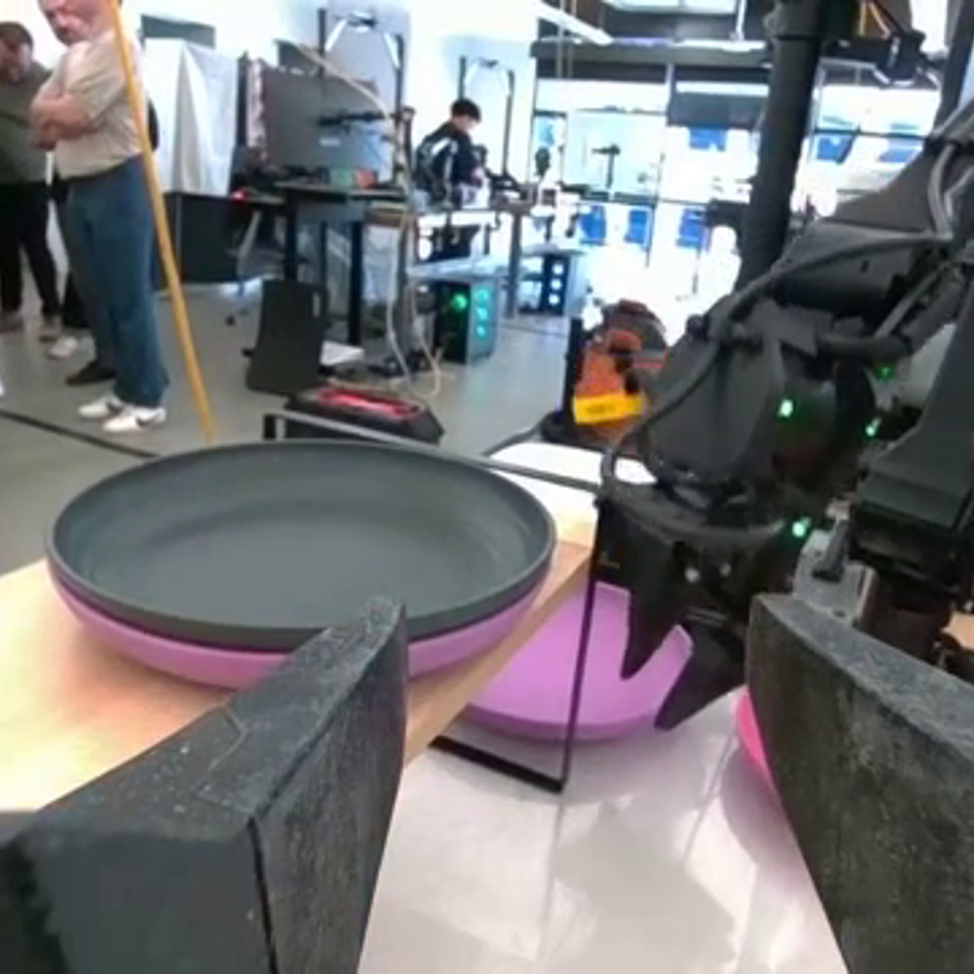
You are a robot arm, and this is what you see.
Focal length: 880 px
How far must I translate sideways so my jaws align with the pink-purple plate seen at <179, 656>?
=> Roughly 11.3 centimetres left for the pink-purple plate seen at <179, 656>.
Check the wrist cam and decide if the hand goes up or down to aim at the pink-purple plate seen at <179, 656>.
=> It has to go down to point at the pink-purple plate seen at <179, 656>.
